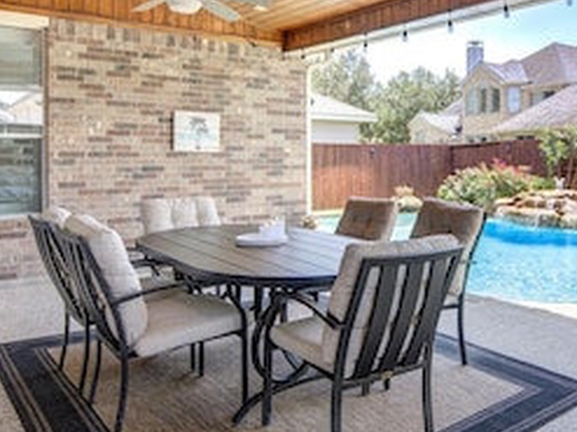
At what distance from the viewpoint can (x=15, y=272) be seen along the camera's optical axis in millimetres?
6389

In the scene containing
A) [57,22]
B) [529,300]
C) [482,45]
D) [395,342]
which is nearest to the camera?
[395,342]

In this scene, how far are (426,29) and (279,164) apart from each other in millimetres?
2717

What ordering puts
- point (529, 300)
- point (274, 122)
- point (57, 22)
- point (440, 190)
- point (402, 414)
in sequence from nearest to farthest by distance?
point (402, 414), point (529, 300), point (57, 22), point (274, 122), point (440, 190)

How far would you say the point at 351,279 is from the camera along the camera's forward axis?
232 cm

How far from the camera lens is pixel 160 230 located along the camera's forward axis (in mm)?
4654

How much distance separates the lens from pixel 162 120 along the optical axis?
6971 millimetres

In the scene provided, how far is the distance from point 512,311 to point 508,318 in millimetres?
191

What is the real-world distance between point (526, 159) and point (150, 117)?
737 centimetres

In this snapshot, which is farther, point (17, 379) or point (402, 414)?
point (17, 379)

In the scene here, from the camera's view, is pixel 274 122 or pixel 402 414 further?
pixel 274 122

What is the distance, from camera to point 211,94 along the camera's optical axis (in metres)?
7.28

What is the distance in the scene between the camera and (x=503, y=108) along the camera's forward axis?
1900 centimetres

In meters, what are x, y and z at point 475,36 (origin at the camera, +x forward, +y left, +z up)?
(22.70, -7.52, 7.21)

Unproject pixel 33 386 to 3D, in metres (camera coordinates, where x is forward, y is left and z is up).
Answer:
(3.64, 1.27, -0.87)

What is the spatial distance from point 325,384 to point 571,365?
4.54 feet

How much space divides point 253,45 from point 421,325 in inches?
223

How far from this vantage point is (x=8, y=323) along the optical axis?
498 centimetres

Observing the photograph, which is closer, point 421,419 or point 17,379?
point 421,419

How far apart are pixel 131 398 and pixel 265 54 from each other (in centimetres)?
514

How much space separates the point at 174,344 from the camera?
9.84 ft

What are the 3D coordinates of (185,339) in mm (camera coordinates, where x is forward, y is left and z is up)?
(3031, 433, -555)

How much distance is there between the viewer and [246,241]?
3.65 meters
